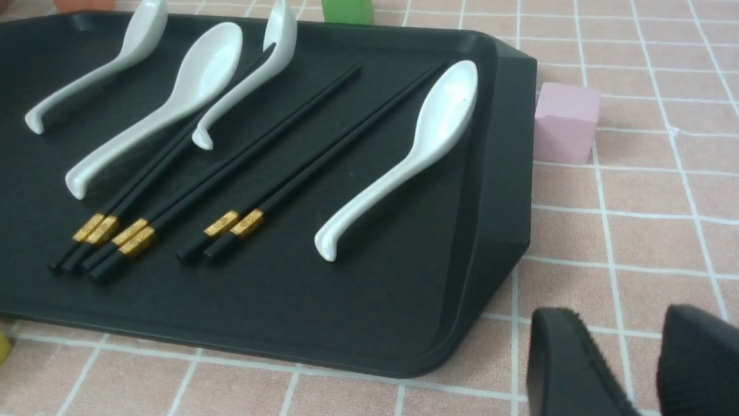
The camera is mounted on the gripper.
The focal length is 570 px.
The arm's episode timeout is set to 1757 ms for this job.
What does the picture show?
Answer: A black tray holding white spoons and black chopsticks sits on a tiled surface, with a few coloured blocks around it and dark gripper fingers at the lower right.
Relative to the camera, is the spot at (148, 61) nearer than the spot at (427, 278)? True or false?
Answer: false
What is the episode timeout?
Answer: 1757 ms
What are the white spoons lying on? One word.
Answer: Tray
Please report the distance between the lens and the point near (668, 196). [cm] Roughly is fine.
Answer: The camera is 37cm from the point near (668, 196).
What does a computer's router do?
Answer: A router passes data between networks, such as a home network and the internet.
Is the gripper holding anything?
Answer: No, the gripper isn't holding anything.
Distance from camera to the spot at (557, 373): does it exceed 6.1cm? True or false?
Answer: true
Which is the far one, the chopsticks near (252, 150) or the spot at (496, 135)?
Answer: It's the chopsticks near (252, 150).
